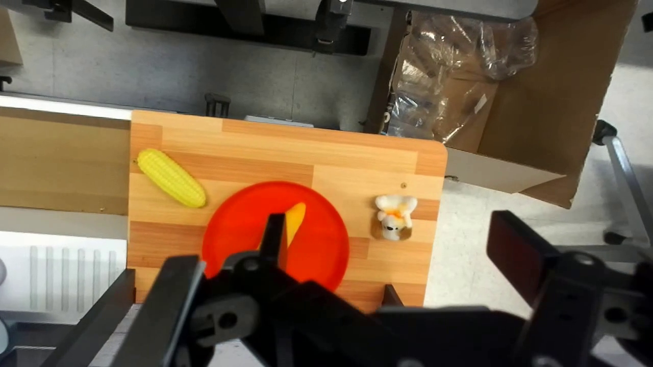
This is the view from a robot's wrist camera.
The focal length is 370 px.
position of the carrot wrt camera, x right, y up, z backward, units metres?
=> -0.039, -0.045, -0.450
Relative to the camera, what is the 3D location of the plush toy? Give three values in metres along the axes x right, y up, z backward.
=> 0.084, -0.039, -0.448
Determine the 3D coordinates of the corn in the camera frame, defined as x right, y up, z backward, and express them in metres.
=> -0.176, 0.008, -0.426
